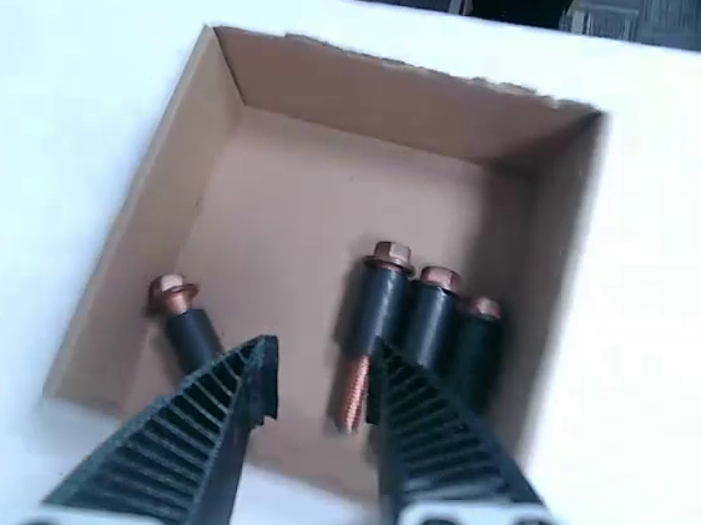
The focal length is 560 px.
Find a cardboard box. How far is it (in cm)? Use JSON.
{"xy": [299, 151], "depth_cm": 25.2}
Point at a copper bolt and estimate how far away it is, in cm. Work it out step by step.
Position in the image: (172, 294)
Opposite edges: (149, 294), (195, 294)
Size in the image = 195 − 149 = 46 px
Real size ≈ 1.9 cm
Depth = focal length × real size ÷ size in the image = 560 × 1.9 ÷ 46 = 23.1 cm
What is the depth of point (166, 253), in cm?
23.8
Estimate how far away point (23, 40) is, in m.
0.28
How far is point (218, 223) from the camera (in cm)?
24.7
